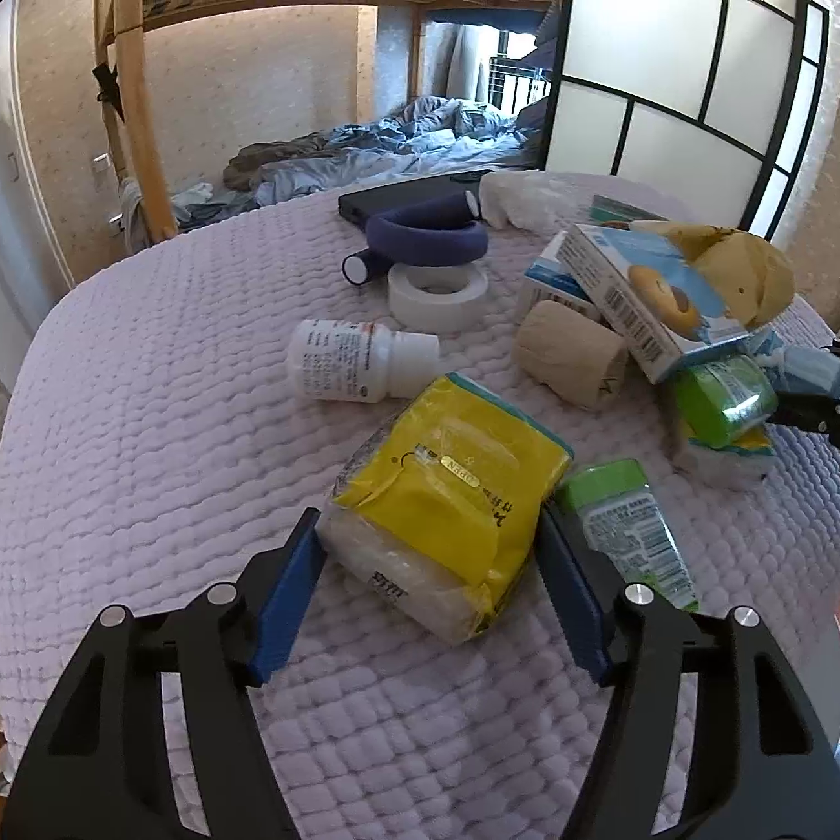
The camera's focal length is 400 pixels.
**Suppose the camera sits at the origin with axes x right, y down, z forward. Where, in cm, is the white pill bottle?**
(-2.6, -2.0, 13.8)

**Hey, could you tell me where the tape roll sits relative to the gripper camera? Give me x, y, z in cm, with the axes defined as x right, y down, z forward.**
(0.5, -6.5, 19.5)

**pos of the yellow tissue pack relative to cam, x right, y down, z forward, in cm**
(0.6, 1.9, 10.6)

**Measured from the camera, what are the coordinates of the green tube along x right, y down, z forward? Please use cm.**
(6.3, 3.3, 11.3)

